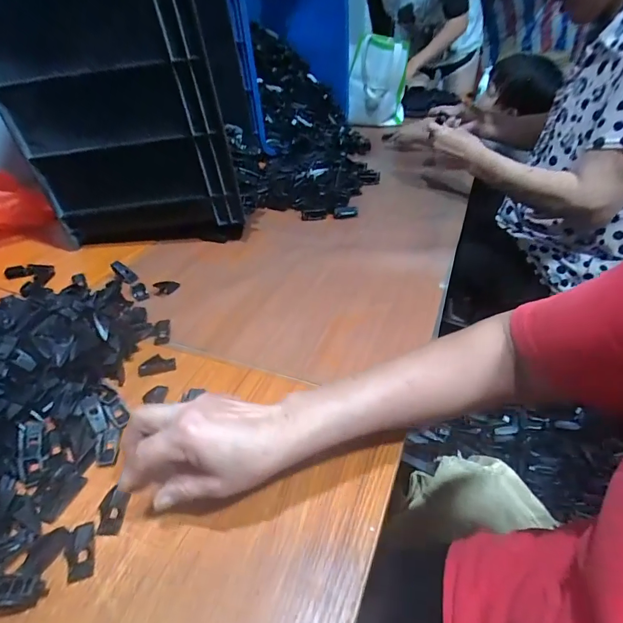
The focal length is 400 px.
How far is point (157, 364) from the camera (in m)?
0.46
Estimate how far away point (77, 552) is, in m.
0.31
